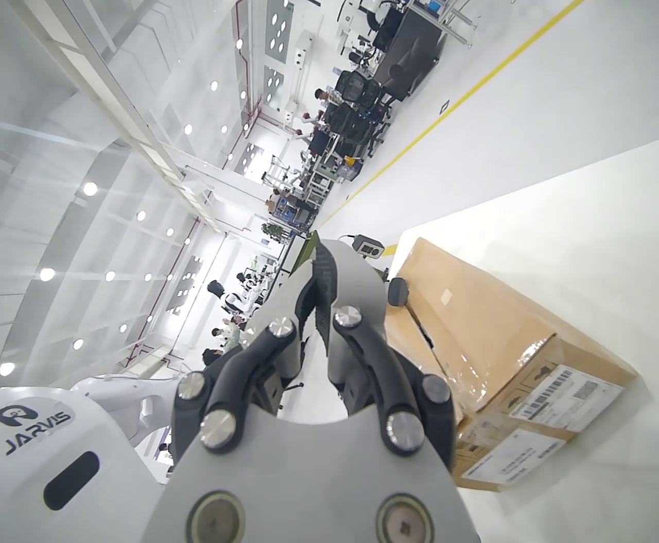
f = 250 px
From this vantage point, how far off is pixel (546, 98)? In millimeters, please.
1198

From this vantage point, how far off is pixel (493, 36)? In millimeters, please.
1939

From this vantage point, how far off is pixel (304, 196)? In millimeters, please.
5807

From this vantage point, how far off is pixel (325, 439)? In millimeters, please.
56

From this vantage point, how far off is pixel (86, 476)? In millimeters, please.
207

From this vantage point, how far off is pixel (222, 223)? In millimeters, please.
7004

